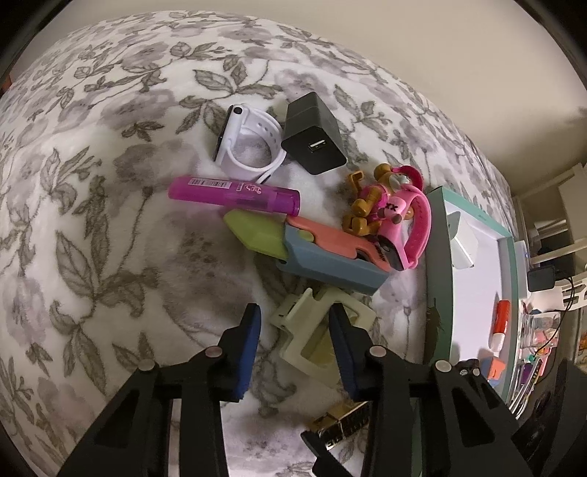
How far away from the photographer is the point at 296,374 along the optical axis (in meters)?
0.127

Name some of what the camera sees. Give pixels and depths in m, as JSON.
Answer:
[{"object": "cream plastic holder", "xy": [319, 330], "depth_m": 0.119}, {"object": "white watch", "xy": [249, 143], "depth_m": 0.153}, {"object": "teal-rimmed white box lid", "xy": [436, 257], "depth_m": 0.169}, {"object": "magenta highlighter", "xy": [234, 194], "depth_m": 0.123}, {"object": "black charger", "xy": [313, 141], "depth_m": 0.132}]

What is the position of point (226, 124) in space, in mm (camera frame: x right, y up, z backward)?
(-40, 78, -117)

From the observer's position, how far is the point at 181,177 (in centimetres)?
12.4

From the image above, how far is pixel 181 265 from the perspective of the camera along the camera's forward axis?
121 millimetres

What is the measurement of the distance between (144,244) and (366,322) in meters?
0.139

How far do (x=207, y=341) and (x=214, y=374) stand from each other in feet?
0.169

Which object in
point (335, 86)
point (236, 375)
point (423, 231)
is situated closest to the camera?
point (236, 375)

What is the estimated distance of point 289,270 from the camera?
0.393 ft

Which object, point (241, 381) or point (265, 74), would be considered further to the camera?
point (265, 74)

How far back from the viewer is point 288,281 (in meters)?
0.139

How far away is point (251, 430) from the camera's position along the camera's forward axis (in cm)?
10.9

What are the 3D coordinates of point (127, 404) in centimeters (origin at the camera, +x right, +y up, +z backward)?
(-5.6, -5.2, -4.7)

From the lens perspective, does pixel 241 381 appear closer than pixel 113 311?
Yes

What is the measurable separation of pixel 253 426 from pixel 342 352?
8.5cm

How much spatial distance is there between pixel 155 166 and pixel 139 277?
76 mm

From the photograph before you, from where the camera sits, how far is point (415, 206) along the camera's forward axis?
0.151 metres

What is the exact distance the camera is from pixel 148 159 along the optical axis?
126 mm
